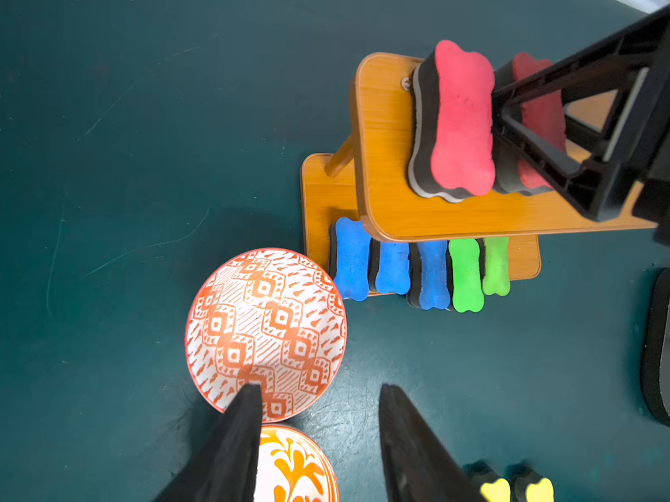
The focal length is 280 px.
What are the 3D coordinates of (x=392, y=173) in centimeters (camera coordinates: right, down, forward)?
(3.0, -3.8, 14.8)

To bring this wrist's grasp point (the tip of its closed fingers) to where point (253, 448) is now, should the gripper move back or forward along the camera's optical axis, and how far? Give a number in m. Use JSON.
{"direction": "back", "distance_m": 0.017}

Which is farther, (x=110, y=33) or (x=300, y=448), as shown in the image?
(x=110, y=33)

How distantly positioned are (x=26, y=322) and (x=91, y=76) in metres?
0.194

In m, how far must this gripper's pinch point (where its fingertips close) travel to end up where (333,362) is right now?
0.129

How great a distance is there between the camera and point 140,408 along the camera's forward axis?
0.731 feet

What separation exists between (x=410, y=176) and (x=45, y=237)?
27.5cm

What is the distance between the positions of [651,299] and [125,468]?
2.190 feet

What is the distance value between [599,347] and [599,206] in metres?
0.406

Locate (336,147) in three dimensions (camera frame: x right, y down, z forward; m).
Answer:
(0.001, -0.102, 0.295)

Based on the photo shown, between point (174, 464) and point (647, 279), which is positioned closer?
point (174, 464)

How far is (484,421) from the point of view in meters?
0.327

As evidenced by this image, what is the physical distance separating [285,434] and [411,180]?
7.56 inches

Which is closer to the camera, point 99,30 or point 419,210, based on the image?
point 419,210

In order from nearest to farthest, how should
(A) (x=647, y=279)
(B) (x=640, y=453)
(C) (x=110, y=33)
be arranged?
(C) (x=110, y=33)
(B) (x=640, y=453)
(A) (x=647, y=279)

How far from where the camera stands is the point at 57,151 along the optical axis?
21.5 centimetres

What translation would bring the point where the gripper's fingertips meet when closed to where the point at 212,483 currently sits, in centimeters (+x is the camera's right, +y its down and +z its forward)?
(-2.1, -0.2, -3.8)

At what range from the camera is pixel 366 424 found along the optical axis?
28.3 centimetres

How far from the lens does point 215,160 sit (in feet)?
0.835

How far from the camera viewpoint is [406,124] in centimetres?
15.3

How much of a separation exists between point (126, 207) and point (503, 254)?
365 mm

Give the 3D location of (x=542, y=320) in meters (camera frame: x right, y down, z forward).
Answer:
(0.257, 0.081, 0.366)

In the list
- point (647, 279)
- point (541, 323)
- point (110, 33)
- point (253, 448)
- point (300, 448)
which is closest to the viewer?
point (253, 448)

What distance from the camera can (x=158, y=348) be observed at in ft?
0.753

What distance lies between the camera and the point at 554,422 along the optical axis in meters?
0.358

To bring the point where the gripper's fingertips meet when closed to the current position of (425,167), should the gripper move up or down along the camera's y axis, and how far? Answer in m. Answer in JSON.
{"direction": "up", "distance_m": 0.086}

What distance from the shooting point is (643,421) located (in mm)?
408
